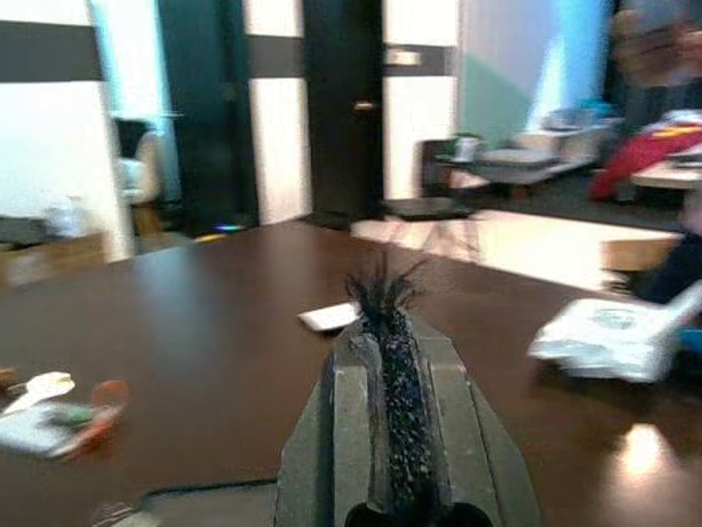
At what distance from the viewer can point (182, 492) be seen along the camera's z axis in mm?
391

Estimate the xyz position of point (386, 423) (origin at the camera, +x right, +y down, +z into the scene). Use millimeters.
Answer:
(5, 24, 80)

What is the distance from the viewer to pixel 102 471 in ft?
1.363

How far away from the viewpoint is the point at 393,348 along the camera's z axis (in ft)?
0.314

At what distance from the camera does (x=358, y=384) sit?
0.280 feet

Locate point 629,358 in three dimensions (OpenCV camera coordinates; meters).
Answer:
(0.255, 0.087, 0.506)

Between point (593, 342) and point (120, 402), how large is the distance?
0.463 metres

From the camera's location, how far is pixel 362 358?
92 mm

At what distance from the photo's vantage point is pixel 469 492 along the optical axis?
70 millimetres

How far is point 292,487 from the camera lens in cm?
7.1

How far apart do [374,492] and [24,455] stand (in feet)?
1.575

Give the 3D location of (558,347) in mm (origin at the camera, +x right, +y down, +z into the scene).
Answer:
(208, 84, 552)

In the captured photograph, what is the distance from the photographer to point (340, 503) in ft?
0.224

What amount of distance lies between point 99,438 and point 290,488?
1.499ft

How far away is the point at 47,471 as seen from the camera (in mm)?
418
